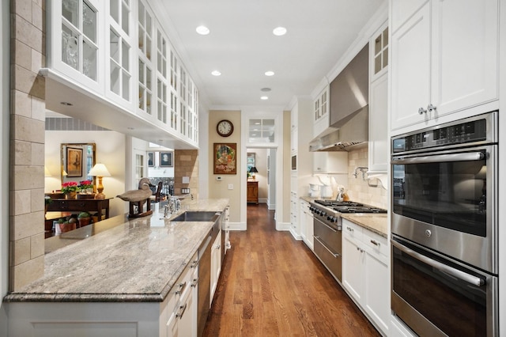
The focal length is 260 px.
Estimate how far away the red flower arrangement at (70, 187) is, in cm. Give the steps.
Opposite edges: (61, 188), (78, 188)
True size ≈ 29.4 cm
Size in pixels = 78 - 61 = 17 px
Distance = focal length × true size / size in pixels = 260 × 29.4 / 17 = 449.6 cm
